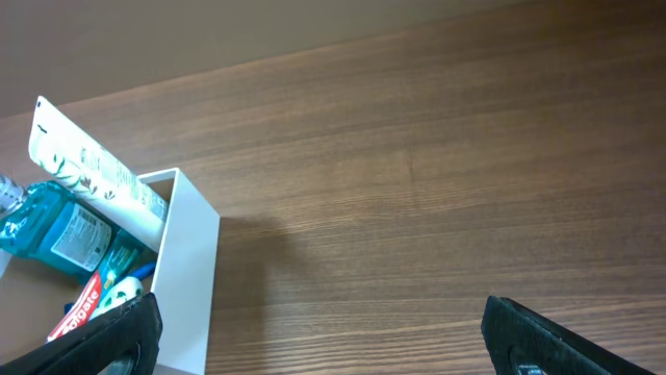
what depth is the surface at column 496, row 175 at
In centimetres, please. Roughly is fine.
Close to 39cm.
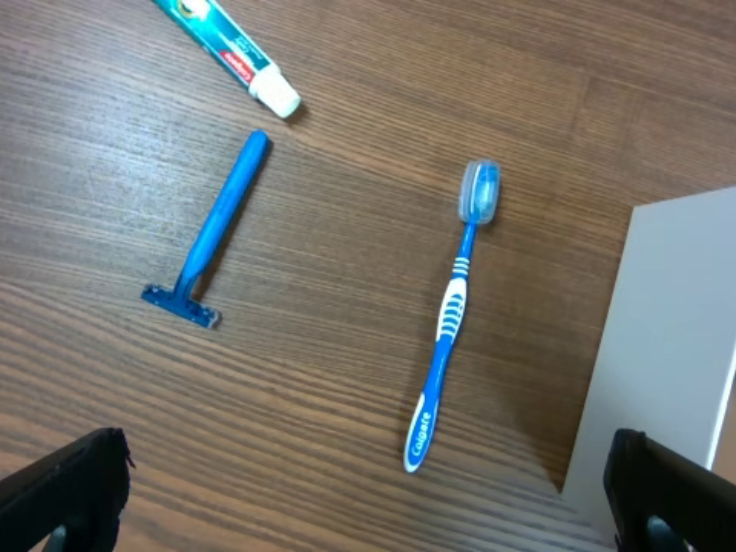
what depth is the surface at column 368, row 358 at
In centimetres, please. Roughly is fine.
Close to 29cm.
